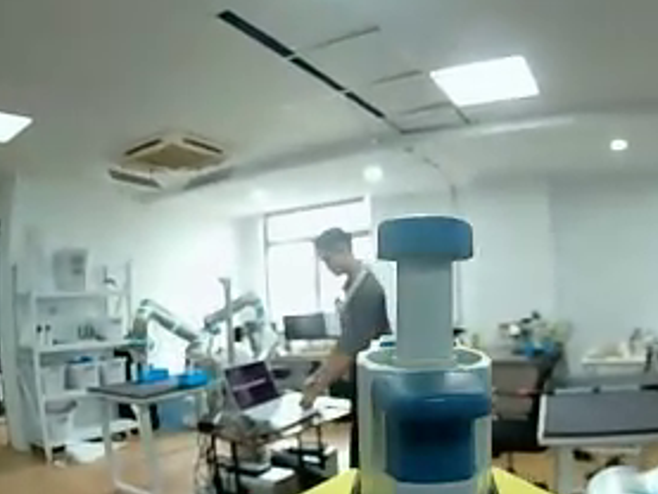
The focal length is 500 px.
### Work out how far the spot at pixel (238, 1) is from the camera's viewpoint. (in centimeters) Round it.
Roughly 217 centimeters

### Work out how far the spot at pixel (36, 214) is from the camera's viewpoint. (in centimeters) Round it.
Roughly 435 centimeters

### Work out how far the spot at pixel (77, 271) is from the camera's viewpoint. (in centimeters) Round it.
Roughly 442 centimeters

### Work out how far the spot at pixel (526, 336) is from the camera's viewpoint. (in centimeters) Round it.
Roughly 387 centimeters

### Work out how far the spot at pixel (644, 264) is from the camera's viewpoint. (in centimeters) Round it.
Roughly 434 centimeters

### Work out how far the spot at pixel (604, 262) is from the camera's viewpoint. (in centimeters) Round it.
Roughly 454 centimeters

